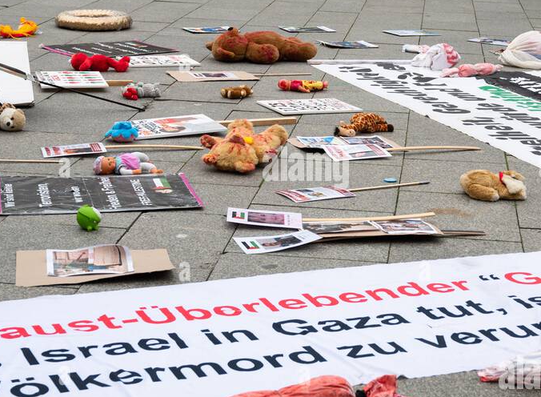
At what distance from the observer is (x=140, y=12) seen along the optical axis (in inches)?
439

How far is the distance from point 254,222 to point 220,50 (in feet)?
13.4

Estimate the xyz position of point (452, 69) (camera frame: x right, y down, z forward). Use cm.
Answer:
(151, -108, 857)

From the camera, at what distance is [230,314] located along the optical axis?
384 centimetres

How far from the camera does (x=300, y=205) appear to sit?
5.21 meters

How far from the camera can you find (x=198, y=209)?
508 cm

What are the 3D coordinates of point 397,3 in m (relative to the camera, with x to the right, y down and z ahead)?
(1.55, -2.38, 12.59)

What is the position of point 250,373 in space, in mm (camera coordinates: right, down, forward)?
(-64, 574, 3399)

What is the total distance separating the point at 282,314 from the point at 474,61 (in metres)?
5.88

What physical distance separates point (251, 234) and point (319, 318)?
980mm

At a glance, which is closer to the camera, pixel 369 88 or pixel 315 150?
pixel 315 150

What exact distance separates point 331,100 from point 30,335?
13.5ft

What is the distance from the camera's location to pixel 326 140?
20.7 ft

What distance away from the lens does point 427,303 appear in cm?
398

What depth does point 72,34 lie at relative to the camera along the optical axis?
31.8 feet

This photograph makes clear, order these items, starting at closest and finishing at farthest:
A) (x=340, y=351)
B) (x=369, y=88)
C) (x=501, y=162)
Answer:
(x=340, y=351) < (x=501, y=162) < (x=369, y=88)

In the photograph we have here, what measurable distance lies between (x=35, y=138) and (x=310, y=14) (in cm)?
582

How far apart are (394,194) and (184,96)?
253 cm

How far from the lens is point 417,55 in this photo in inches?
363

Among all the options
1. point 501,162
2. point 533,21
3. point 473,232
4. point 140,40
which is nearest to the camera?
point 473,232

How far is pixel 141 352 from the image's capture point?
353cm

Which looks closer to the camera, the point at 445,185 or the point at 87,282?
the point at 87,282

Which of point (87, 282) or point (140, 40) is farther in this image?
point (140, 40)
